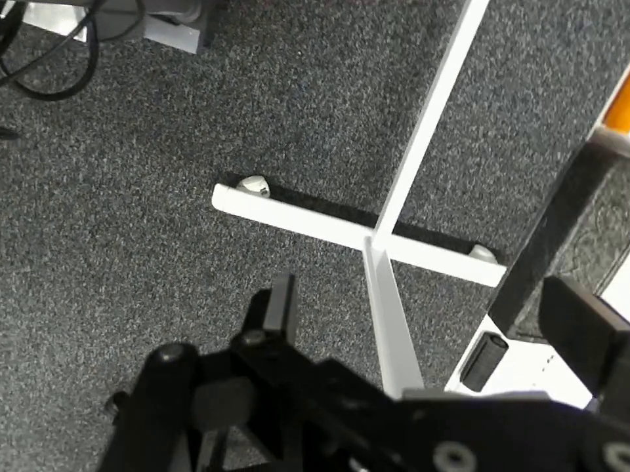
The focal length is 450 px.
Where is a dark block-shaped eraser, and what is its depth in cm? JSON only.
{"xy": [613, 191], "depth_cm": 24.2}
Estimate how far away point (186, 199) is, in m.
1.109
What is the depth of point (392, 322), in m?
0.746
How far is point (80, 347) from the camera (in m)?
1.298
